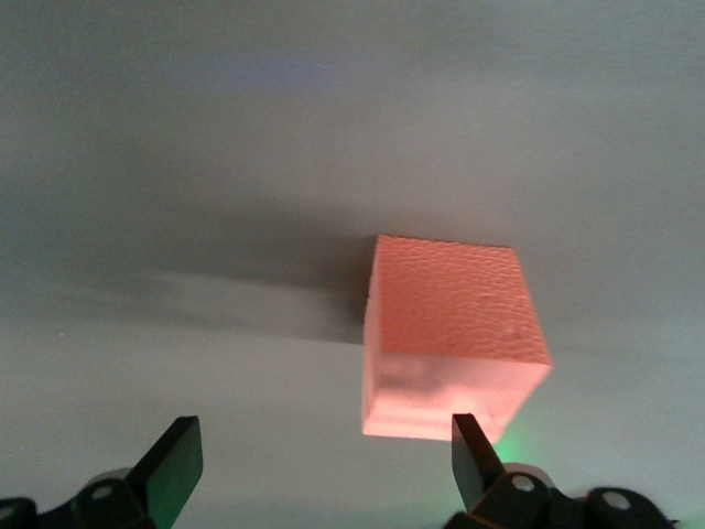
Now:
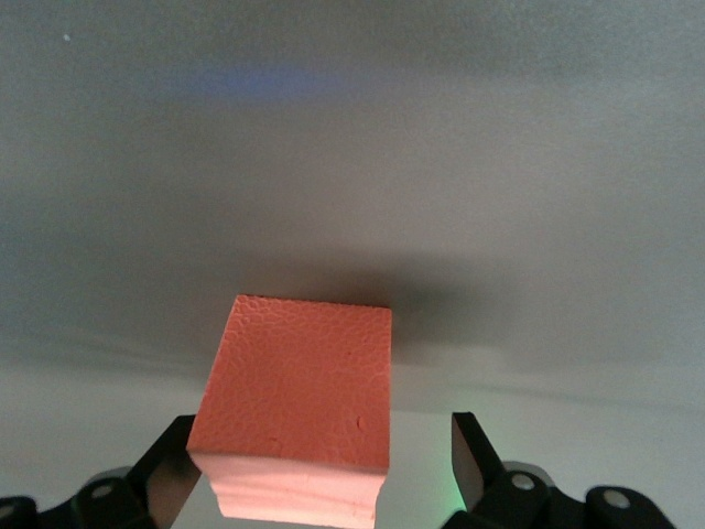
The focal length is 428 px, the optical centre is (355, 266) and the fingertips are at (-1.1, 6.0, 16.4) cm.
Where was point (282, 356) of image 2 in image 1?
[435, 283]
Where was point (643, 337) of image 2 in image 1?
out of view
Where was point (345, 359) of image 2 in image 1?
[488, 286]
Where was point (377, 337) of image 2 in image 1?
[509, 270]
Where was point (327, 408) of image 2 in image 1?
[486, 322]
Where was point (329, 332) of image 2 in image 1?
[468, 265]
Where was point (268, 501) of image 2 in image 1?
[413, 417]
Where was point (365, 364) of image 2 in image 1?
[505, 289]
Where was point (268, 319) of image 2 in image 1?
[412, 254]
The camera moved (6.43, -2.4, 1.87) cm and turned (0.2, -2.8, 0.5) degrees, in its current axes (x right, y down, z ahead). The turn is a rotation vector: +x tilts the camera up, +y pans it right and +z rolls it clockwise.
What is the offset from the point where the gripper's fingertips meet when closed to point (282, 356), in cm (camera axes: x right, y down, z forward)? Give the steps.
Same point in image 1: (435, 283)
Lens distortion: small
Corrected for the turn = (435, 283) rotated by (-0.2, 2.8, -0.5) degrees = (457, 284)
Shift in x = 457 - 282 = 175 px
Pixels from centre = 457 - 355 = 102 px
Depth = (focal length × move right - pixels from centre × move ahead) / shift = (428 × 6.43 - 102 × 1.87) / 175 = (2752.04 - 190.74) / 175 = 2561.3 / 175 = 14.6 cm
Right of the camera = (x - centre x) × depth / focal length = (282 - 355) × 14.6 / 428 = -2.5 cm
Down from the camera = (y - centre y) × depth / focal length = (356 - 266) × 14.6 / 428 = 3.1 cm
From the fingertips = (right, down, depth) - fingertips = (-2.5, 3.1, 14.6) - (-1.1, 6.0, 16.4) = (-1.4, -2.9, -1.8) cm
Would closing now pinch that exact spot? no
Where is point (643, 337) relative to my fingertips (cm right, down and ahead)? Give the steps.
Same point in image 1: out of view, so can't triangulate
Depth by eye ≈ 16.5 cm
Right of the camera ≈ 11.3 cm
Down from the camera ≈ 2.8 cm
From the fingertips = (right, down, depth) - fingertips = (11.3, 2.8, 16.5) - (-1.1, 6.0, 16.4) = (12.4, -3.2, 0.1) cm
Would closing now pinch that exact spot? no
